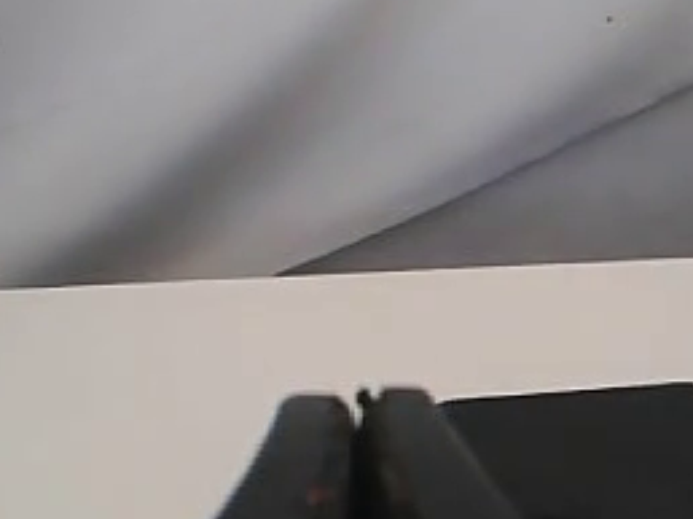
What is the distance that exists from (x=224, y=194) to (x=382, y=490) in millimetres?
854

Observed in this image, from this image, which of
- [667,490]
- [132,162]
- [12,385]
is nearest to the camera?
[667,490]

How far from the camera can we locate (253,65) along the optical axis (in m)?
0.902

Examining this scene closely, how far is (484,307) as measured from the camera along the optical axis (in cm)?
67.0

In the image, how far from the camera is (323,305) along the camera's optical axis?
685 millimetres

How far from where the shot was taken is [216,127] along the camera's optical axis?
0.919 meters

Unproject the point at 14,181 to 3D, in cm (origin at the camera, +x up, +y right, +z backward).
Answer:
(5.4, -22.9, -91.2)

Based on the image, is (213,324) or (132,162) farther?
(132,162)

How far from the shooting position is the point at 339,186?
95.6 centimetres

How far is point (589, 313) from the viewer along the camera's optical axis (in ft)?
2.157

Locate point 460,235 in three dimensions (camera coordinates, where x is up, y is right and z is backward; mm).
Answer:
(18, 85, -987)

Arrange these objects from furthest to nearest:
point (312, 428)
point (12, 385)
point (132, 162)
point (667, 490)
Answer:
point (132, 162) > point (12, 385) > point (667, 490) > point (312, 428)

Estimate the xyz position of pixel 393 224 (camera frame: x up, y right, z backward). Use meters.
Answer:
(0.026, 0.035, -0.978)

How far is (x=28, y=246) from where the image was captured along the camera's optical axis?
93.7 cm

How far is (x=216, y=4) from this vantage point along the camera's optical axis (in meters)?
0.878

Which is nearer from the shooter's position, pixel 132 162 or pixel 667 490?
pixel 667 490

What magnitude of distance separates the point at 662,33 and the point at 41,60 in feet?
1.410

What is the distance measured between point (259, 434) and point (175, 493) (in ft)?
0.169

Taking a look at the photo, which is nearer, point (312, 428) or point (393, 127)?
point (312, 428)

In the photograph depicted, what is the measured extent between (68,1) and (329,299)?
1.013 feet

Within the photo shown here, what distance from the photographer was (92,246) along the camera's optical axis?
37.18 inches

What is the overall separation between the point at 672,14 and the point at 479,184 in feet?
0.592

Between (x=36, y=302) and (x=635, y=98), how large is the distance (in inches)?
18.24
